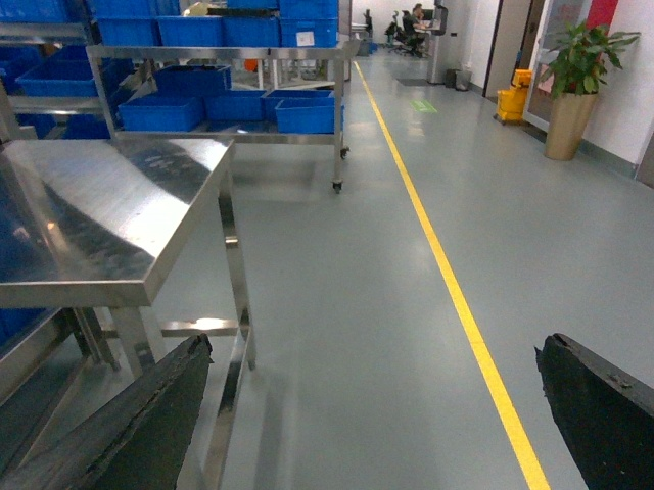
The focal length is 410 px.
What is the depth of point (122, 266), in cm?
52.1
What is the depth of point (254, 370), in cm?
142.7
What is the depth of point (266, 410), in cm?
128.1
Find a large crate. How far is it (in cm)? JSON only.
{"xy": [319, 33], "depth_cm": 247.7}
